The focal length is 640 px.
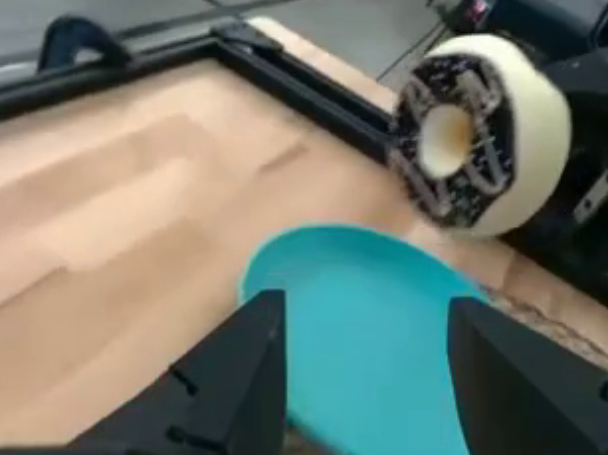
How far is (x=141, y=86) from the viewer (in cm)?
58.0

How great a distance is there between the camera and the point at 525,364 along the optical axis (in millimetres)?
80

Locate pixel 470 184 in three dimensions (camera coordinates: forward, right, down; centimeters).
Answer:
(24.3, 6.3, -1.6)

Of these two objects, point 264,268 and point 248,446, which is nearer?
point 248,446

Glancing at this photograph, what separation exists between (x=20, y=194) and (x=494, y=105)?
31.8 cm

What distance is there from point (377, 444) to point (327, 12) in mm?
3382

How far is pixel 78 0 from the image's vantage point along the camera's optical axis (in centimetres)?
255.9

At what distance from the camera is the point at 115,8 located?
2632mm

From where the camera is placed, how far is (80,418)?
0.32 m

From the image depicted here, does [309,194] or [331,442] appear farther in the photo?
[309,194]

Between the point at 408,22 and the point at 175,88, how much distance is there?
350.0cm

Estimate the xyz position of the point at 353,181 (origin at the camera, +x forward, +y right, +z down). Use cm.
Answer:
(58.6, 4.6, -4.3)

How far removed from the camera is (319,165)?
1.910 feet

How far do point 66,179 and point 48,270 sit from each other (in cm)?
9.1

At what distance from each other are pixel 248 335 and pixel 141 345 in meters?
0.29

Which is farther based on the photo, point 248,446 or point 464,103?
point 464,103

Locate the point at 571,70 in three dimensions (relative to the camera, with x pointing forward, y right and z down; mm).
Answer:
(249, 106, -62)

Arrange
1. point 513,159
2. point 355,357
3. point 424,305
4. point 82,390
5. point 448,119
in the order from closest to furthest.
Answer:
point 513,159 → point 448,119 → point 82,390 → point 355,357 → point 424,305

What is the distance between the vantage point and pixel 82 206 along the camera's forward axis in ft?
1.41

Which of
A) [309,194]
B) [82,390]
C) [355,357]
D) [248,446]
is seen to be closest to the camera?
[248,446]

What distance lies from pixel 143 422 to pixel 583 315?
56.1 cm

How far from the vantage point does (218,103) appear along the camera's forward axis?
23.76 inches

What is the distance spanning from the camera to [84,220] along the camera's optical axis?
422mm
